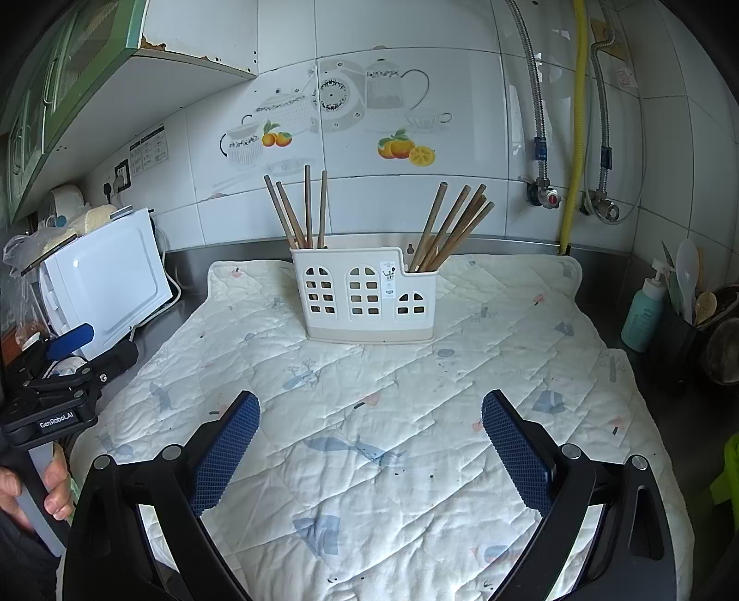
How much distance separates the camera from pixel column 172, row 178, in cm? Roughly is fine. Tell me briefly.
Roughly 51 centimetres.

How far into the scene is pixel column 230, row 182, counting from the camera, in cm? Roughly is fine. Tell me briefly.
Maybe 51 centimetres.

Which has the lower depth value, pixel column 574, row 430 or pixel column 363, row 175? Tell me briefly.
pixel column 574, row 430

